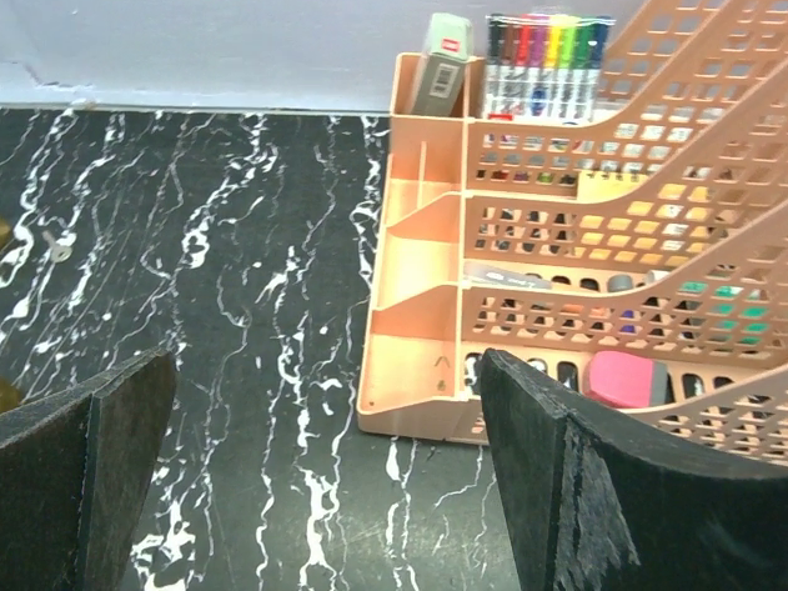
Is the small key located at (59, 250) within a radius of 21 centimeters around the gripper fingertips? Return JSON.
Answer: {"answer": false}
